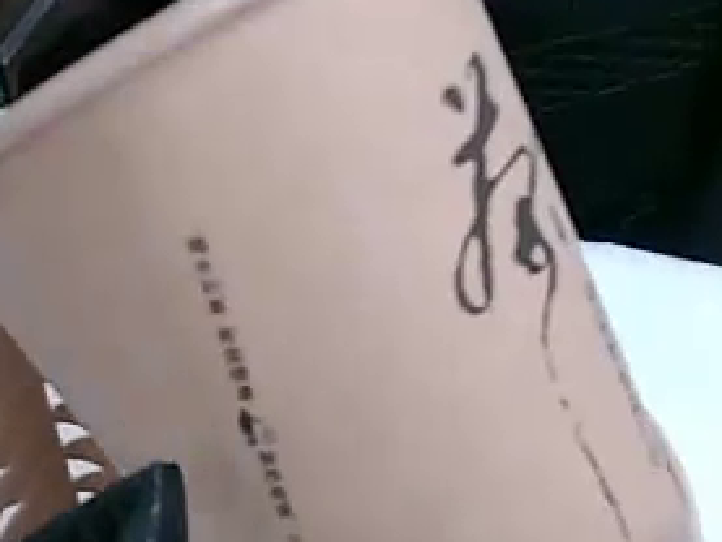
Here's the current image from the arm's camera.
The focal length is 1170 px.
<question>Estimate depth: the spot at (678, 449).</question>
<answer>38.0 centimetres</answer>
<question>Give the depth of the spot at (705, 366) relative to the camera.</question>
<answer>40.1 centimetres</answer>
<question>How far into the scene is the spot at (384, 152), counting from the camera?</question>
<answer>13.2 centimetres</answer>
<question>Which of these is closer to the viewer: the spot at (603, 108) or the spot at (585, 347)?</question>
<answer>The spot at (585, 347)</answer>
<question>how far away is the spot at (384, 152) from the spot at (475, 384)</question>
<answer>3.0 centimetres</answer>
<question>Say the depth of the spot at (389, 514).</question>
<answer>13.9 centimetres</answer>
